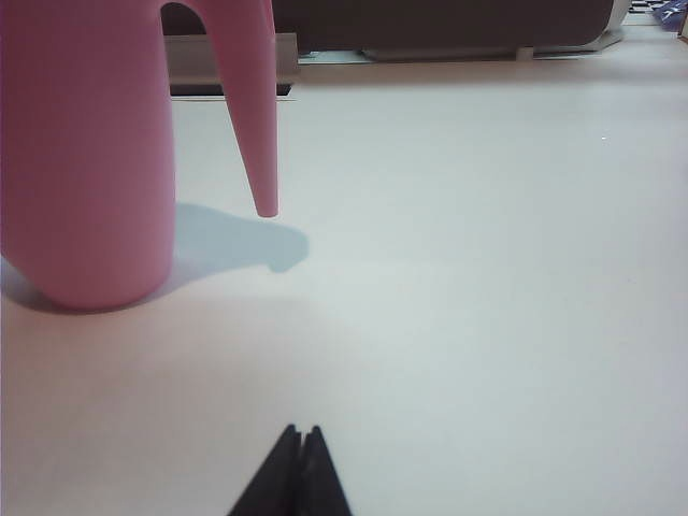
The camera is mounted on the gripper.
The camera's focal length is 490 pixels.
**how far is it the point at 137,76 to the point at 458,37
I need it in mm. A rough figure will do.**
About 577 millimetres

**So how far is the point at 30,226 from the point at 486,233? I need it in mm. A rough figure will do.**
About 293 millimetres

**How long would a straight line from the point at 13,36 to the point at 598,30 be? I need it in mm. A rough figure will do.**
About 720 millimetres

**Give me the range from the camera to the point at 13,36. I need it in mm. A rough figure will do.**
About 201 millimetres

